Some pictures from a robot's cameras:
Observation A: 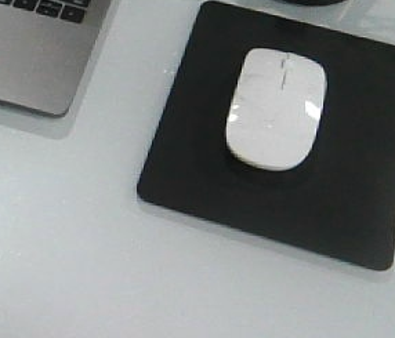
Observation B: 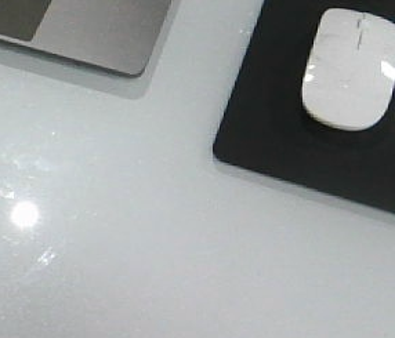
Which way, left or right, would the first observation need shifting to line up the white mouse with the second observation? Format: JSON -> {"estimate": "right"}
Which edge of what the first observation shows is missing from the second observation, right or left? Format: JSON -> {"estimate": "right"}
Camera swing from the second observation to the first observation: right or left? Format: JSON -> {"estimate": "right"}
